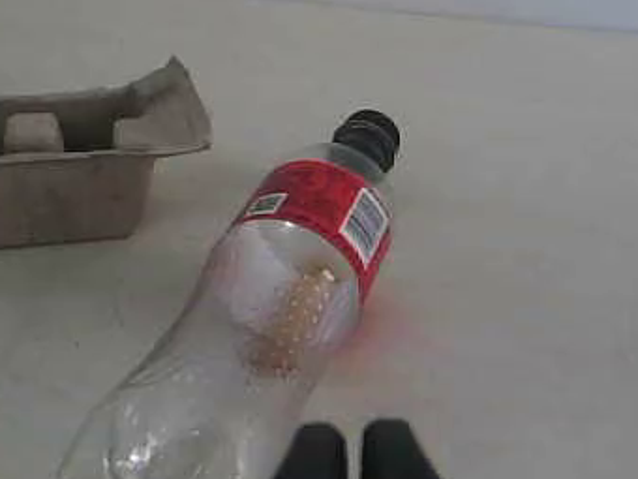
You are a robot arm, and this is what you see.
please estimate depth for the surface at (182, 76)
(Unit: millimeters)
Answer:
436mm
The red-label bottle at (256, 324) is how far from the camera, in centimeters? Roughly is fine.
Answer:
33cm
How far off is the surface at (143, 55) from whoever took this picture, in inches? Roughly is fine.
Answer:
23in
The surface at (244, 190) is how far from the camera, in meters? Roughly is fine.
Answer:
0.47m
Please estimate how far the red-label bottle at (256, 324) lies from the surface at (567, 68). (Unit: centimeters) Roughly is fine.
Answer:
36cm
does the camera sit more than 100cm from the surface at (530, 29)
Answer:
no
